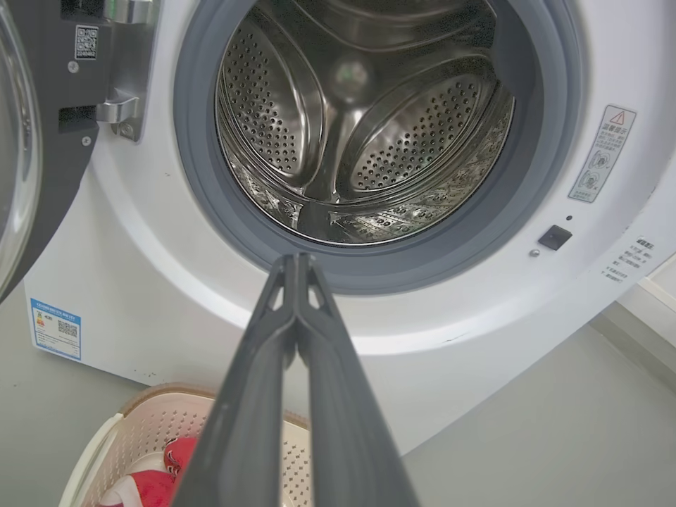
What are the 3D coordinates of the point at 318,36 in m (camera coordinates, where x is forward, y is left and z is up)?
(0.583, 0.033, 0.374)

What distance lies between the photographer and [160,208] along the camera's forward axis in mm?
351

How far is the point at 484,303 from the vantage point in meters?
0.415

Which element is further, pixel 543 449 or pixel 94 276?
pixel 543 449

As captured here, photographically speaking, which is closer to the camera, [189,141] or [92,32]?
[92,32]

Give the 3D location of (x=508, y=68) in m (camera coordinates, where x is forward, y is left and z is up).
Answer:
(0.328, -0.157, 0.171)

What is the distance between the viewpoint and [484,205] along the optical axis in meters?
0.376

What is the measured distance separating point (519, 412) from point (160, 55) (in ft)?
3.330

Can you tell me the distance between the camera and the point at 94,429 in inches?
18.10

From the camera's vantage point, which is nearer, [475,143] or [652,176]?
[652,176]

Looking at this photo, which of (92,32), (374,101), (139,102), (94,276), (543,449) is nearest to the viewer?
(92,32)

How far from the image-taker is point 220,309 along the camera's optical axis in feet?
1.355

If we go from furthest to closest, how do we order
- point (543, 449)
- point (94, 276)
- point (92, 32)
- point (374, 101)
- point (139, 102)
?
point (543, 449) > point (374, 101) > point (94, 276) > point (139, 102) > point (92, 32)

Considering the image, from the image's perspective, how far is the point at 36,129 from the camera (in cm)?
12.9

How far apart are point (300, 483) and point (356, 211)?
0.506 m

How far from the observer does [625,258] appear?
1.151ft

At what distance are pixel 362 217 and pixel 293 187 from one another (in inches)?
6.56

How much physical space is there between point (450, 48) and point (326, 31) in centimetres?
21.6

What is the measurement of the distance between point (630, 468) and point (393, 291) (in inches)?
37.43

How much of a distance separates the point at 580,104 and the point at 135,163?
1.302 ft

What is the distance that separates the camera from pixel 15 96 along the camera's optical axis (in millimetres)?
123

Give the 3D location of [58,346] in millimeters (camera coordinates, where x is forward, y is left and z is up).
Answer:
(468, 410, -137)

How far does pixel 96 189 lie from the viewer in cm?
31.7
